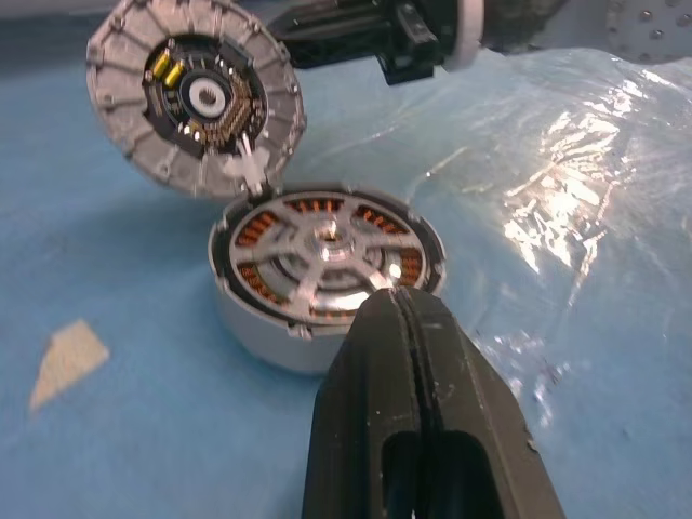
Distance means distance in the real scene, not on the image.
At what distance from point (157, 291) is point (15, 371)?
57 millimetres

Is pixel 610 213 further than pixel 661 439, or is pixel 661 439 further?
pixel 610 213

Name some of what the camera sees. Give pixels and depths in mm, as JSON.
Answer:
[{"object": "spoked rotor", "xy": [283, 265], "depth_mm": 164}]

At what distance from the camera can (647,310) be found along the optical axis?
8.58 inches

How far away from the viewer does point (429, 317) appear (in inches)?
3.22

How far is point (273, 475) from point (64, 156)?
0.236m

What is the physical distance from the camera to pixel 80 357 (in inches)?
6.19

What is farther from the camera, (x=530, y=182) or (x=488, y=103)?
(x=488, y=103)

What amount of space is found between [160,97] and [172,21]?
1.27 inches

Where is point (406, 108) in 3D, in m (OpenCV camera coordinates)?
(0.053, -0.136, 0.374)

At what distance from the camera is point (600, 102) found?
1.506 feet

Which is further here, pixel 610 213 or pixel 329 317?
pixel 610 213

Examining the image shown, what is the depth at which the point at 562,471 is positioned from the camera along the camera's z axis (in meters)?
0.149

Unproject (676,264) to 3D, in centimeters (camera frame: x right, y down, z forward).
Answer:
(19.8, 0.1, 25.1)

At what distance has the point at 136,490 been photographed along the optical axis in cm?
12.5

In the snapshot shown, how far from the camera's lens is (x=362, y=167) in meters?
0.289

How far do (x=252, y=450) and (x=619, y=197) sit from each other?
11.80 inches

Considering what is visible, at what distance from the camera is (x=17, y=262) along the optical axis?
19.0cm
